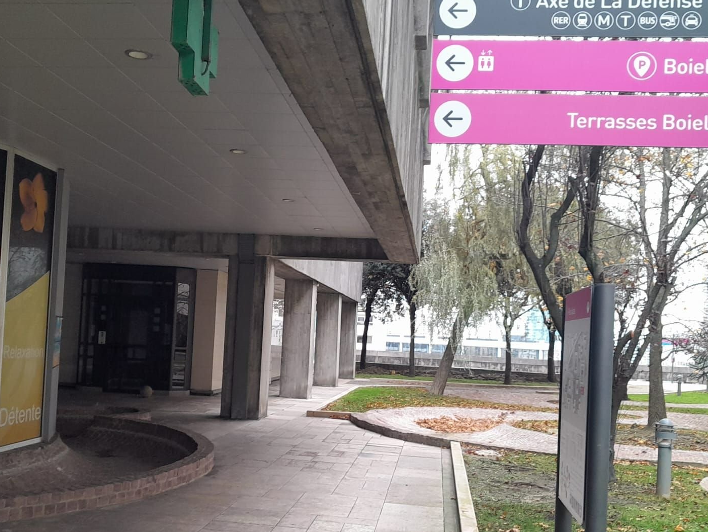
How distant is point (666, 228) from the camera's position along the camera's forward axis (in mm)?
10800

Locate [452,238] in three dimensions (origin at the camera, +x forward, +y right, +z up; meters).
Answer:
(25.20, 3.28, 0.90)

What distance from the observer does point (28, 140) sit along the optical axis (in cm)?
840

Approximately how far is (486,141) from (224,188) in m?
6.46

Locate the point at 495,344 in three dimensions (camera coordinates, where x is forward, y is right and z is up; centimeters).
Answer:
(7125, 1340, -743)

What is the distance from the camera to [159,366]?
2094 cm

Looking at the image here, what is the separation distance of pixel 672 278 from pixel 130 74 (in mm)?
8786

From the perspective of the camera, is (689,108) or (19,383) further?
(19,383)

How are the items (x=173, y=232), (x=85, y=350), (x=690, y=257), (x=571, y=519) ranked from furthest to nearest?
(x=85, y=350) > (x=173, y=232) > (x=690, y=257) > (x=571, y=519)

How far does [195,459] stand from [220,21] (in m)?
6.12

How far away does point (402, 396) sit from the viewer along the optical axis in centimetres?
2402

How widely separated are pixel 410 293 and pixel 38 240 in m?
30.9

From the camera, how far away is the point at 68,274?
829 inches

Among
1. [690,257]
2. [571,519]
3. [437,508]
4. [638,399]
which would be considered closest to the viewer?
[571,519]

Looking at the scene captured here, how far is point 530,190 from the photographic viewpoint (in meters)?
10.7

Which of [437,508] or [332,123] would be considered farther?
[437,508]

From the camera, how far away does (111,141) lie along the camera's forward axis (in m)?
8.18

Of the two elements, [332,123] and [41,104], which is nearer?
[332,123]

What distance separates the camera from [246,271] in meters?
15.8

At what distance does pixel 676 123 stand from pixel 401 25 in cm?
366

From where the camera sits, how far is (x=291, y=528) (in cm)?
726

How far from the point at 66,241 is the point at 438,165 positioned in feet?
48.7

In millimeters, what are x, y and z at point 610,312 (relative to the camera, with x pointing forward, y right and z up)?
(4007, 1356, -250)
